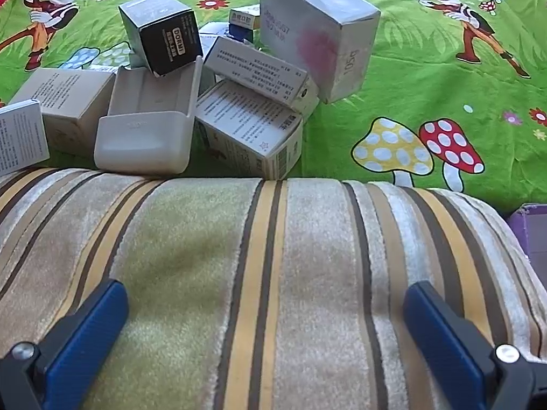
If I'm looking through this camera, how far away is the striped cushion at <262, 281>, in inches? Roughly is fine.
4 inches
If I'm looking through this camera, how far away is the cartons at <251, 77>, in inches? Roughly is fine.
8 inches
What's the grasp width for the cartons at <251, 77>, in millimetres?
25 millimetres
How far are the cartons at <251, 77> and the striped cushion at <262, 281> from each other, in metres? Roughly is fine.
0.14 metres
